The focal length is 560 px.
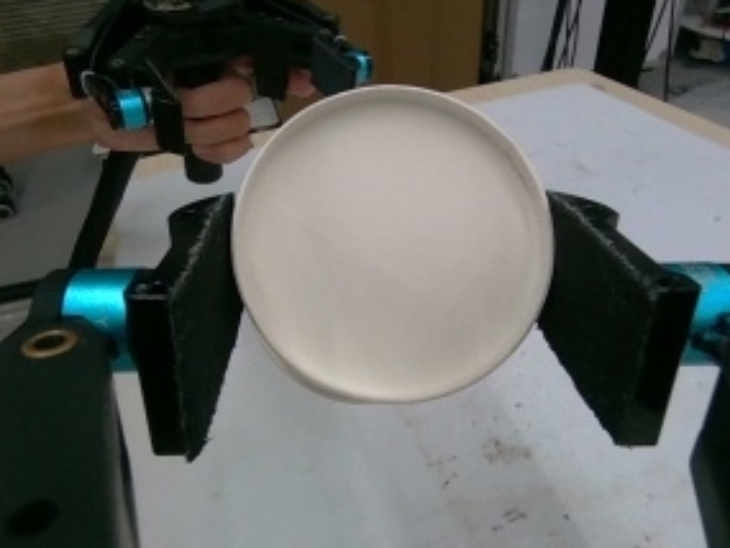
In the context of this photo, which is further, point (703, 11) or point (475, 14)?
point (703, 11)

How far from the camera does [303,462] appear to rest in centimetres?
26.2

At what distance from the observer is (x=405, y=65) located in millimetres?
1806

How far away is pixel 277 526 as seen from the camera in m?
0.238

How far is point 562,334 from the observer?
0.099 meters

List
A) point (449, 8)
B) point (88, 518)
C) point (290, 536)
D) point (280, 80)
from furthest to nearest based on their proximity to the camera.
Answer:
point (449, 8) > point (280, 80) > point (290, 536) > point (88, 518)

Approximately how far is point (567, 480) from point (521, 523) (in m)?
0.031

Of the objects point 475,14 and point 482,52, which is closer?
point 475,14

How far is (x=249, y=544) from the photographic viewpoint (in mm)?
233

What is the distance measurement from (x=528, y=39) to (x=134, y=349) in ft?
6.669

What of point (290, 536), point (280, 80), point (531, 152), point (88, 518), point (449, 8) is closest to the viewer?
point (88, 518)

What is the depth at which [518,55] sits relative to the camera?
6.235 ft

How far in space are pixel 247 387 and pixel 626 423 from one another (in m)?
0.245

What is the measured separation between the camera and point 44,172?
2290 millimetres

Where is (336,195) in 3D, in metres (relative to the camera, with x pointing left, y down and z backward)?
(0.005, -0.014, -0.100)

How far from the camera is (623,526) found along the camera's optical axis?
0.755ft

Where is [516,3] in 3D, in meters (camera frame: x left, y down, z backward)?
(-0.485, -0.871, -1.791)

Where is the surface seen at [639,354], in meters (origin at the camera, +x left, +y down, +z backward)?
(-0.037, 0.011, -0.076)

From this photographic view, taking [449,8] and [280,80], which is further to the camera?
[449,8]

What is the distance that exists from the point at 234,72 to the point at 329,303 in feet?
0.780

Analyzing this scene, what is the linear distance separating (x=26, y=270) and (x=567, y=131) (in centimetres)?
173.5

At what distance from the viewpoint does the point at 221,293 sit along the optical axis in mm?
94

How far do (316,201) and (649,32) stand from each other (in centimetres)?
144.4
